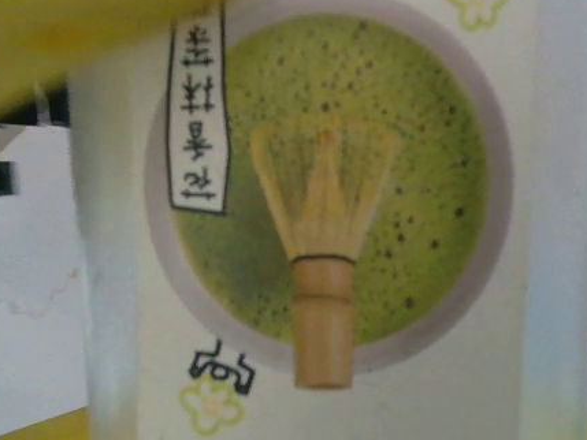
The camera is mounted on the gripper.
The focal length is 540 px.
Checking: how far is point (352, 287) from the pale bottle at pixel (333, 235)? 5 millimeters
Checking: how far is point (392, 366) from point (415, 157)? 20 millimeters
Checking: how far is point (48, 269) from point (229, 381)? 445 millimeters
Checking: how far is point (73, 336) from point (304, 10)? 411 millimeters
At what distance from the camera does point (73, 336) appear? 411 millimeters
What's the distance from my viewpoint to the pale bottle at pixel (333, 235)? 53 millimeters
